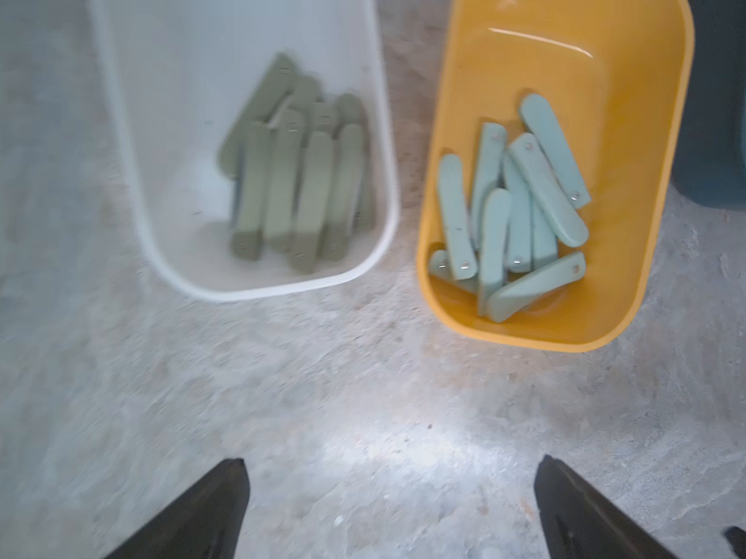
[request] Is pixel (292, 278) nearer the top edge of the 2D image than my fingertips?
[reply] Yes
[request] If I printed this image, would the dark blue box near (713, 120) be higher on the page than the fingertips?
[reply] Yes
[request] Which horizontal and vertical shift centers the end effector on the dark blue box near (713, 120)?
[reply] Right by 23.6 cm, up by 8.9 cm
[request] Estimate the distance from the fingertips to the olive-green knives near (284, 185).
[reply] 20.8 cm
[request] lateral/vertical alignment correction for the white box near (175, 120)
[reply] Left by 16.5 cm, up by 8.9 cm
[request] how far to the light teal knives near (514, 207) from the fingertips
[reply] 21.6 cm
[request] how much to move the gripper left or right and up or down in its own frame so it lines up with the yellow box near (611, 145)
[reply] Right by 17.6 cm, up by 7.3 cm
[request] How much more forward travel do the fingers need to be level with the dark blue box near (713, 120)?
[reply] 19.7 cm
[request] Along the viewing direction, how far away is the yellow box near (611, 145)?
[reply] 25.3 cm
